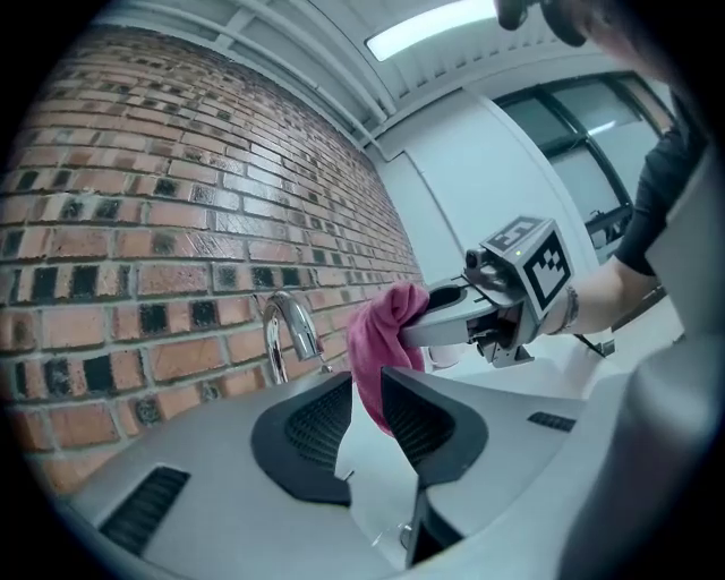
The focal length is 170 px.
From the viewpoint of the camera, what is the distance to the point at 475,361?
0.40 metres

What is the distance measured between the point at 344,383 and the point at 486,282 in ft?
0.50

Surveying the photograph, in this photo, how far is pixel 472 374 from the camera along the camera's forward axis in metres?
0.35

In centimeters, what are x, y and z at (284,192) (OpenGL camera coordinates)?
(-23.8, 28.2, -44.2)

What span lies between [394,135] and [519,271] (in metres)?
2.18

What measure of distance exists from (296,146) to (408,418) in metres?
0.87

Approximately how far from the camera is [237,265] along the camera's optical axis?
0.913 ft

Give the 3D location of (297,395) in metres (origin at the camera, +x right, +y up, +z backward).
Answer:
(-0.032, -0.052, -0.070)

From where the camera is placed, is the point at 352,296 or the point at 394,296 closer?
the point at 394,296

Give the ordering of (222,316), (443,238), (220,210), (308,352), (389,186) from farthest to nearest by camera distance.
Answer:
(389,186), (443,238), (220,210), (222,316), (308,352)

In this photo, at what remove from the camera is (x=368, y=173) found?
129.0cm

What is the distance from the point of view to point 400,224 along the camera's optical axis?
1.46m

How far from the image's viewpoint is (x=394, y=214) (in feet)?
4.70

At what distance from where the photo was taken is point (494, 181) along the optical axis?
3.515 feet

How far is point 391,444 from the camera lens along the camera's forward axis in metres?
0.27

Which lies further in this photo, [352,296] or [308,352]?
[352,296]

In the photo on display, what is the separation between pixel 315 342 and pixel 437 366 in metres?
0.43

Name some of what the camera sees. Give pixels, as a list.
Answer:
- cloth [380,330]
